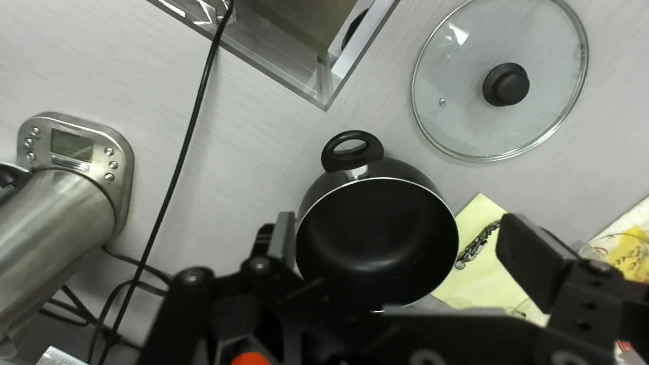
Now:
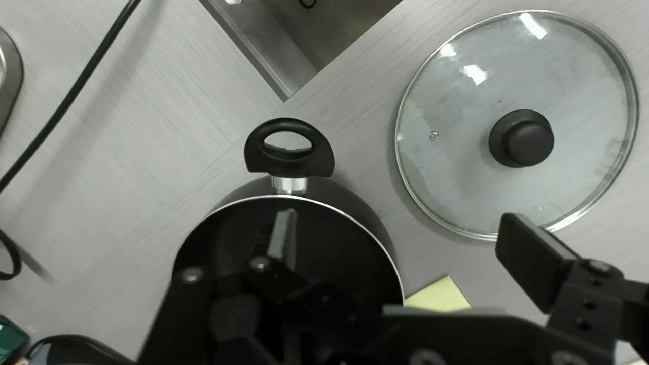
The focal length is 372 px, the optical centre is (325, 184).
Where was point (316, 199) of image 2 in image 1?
[379, 176]
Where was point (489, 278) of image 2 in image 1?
[509, 186]
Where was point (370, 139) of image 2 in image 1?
[396, 116]
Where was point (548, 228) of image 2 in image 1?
[543, 137]
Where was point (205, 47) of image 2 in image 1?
[258, 92]
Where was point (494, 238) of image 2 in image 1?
[505, 157]
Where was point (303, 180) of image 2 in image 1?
[365, 166]
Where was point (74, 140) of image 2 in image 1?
[184, 187]
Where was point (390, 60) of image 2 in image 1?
[395, 56]
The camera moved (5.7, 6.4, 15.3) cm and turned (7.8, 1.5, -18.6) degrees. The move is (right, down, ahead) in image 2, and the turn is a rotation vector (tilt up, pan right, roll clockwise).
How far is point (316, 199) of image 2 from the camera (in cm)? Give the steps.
Same point in image 1: (379, 176)
Lens distortion: small
Corrected for the turn = (379, 176) rotated by (-7.8, -1.5, 18.6) degrees = (361, 242)
Shift in x = 361 - 316 = 45 px
Pixels from centre = 361 - 325 = 36 px
Depth = (focal length * move right - pixels from centre * move ahead) / shift = (372 * 5.7 - 36 * 15.3) / 45 = (2120.4 - 550.8) / 45 = 1569.6 / 45 = 34.9 cm
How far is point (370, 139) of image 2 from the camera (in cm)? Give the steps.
Same point in image 1: (396, 116)
Lens distortion: small
Corrected for the turn = (396, 116) rotated by (-7.8, -1.5, 18.6) degrees = (395, 191)
Shift in y = 191 - 139 = 52 px
Pixels from centre = 191 - 184 = 7 px
Depth = (focal length * move down - pixels from centre * move ahead) / shift = (372 * 6.4 - 7 * 15.3) / 52 = (2380.8 - 107.1) / 52 = 2273.7 / 52 = 43.7 cm
